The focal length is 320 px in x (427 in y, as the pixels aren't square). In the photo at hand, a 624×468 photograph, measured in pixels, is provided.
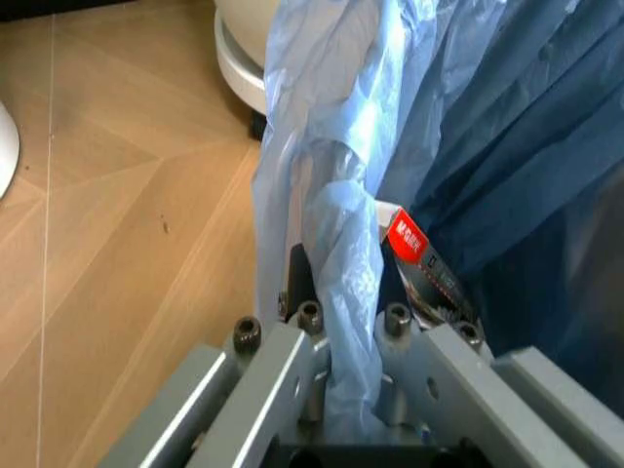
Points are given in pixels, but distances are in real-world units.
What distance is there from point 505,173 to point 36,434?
1.919ft

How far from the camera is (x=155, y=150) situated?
62.3 cm

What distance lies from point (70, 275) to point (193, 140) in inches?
10.97

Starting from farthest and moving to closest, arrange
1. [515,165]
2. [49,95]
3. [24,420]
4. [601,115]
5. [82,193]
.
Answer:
[49,95] → [82,193] → [24,420] → [515,165] → [601,115]

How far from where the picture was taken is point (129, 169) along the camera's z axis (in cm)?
60.0

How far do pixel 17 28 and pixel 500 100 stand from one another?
101.2 centimetres

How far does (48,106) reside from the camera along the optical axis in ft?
2.122

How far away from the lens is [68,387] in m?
0.444

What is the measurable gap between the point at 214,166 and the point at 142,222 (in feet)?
0.498

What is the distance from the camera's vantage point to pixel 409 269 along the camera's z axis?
0.646ft

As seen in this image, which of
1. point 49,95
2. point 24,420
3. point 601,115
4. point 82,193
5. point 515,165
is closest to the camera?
point 601,115

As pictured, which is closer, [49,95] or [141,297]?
[141,297]

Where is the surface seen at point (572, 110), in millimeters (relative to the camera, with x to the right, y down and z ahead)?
(148, -52, 175)

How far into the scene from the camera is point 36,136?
614mm

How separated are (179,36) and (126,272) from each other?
1.581 feet

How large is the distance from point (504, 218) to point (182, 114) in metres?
0.632

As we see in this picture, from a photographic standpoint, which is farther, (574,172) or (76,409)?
(76,409)

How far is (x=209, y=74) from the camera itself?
0.721 metres

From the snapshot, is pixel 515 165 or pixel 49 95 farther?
pixel 49 95

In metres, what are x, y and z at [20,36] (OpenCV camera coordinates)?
(-0.666, -0.343, 0.724)

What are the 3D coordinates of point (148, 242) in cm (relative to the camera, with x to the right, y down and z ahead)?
(-27.8, 1.0, 54.3)

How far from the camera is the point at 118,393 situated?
17.53 inches

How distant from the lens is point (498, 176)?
8.16 inches
